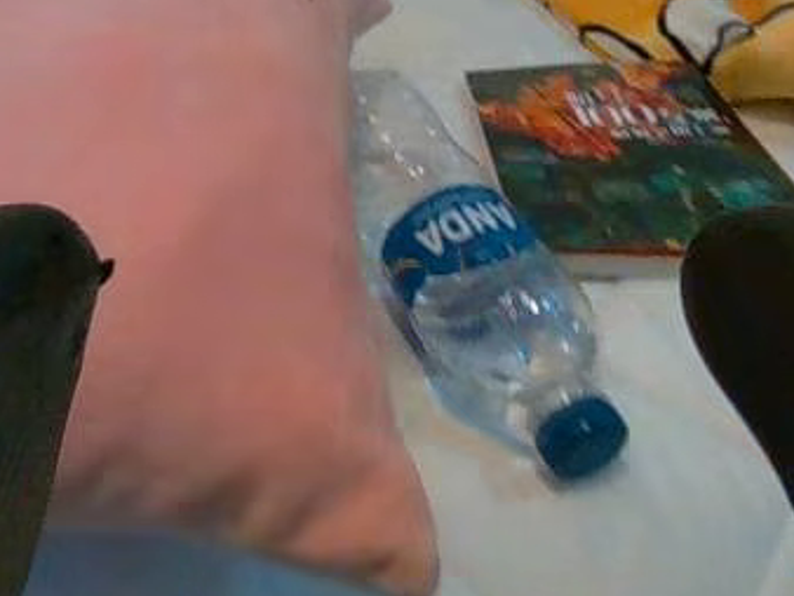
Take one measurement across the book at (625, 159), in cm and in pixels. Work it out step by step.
True size ~ 13.9 cm
Edge pixels: (494, 159), (774, 159)
Size in the image = 774 - 494 = 280 px
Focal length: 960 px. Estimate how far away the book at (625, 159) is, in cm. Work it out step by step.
Depth = focal length * true size / size in the image = 960 * 13.9 / 280 = 47.7 cm
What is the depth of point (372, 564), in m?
0.225
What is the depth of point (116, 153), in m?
0.259
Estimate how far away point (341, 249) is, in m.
0.274
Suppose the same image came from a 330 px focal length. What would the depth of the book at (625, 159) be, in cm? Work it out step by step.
Depth = focal length * true size / size in the image = 330 * 13.9 / 280 = 16.4 cm
